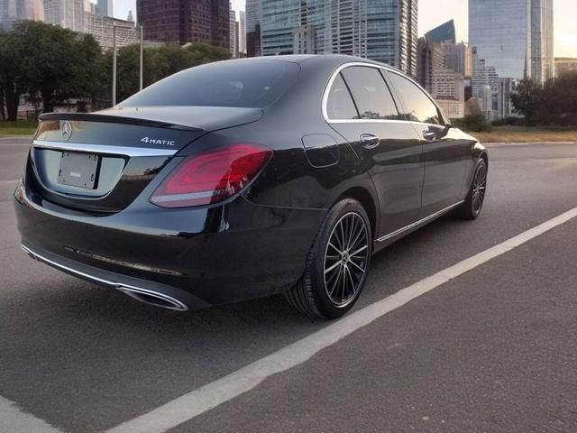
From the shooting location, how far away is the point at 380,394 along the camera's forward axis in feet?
9.32

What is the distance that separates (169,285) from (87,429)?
0.79 metres

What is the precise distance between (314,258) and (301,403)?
988 millimetres

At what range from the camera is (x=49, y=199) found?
3547mm

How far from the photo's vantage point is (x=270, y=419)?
103 inches

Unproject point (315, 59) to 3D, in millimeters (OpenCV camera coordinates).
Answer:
(180, -1063, 4215)

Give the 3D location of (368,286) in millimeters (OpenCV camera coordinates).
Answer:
(577, 506, 4516)

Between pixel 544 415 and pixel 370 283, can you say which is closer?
pixel 544 415

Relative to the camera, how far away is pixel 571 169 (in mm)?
13867

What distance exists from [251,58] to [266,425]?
2.87 meters

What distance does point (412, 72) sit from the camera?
69.8 meters

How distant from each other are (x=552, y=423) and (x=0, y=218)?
20.4 ft

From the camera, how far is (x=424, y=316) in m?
3.88

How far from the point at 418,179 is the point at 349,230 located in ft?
4.01

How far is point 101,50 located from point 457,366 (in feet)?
206

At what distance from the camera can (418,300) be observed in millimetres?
4176

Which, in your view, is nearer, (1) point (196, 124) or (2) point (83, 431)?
(2) point (83, 431)

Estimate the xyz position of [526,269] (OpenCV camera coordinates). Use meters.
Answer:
(1.90, 0.42, 4.98)

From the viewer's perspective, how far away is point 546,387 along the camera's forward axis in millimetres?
2918

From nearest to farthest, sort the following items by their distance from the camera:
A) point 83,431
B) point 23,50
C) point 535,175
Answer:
point 83,431
point 535,175
point 23,50

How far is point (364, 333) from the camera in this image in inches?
141

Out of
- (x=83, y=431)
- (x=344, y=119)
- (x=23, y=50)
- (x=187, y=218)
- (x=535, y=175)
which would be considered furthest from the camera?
(x=23, y=50)

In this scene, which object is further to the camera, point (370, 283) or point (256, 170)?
point (370, 283)
